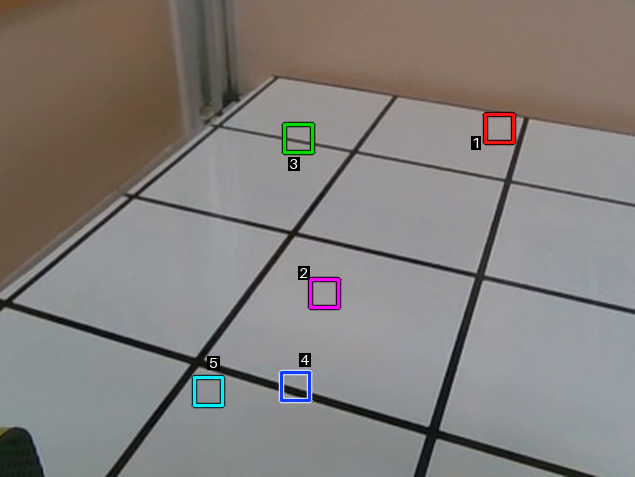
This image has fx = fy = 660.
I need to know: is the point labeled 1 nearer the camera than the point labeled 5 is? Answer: no
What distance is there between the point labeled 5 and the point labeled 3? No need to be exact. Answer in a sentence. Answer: The estimated distance from the point labeled 3 to the point labeled 5 is 223 millimetres.
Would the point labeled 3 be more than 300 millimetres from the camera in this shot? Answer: yes
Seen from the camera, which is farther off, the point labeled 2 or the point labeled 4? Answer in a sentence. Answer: Of the point labeled 2 and the point labeled 4, the one with the larger depth is the point labeled 2.
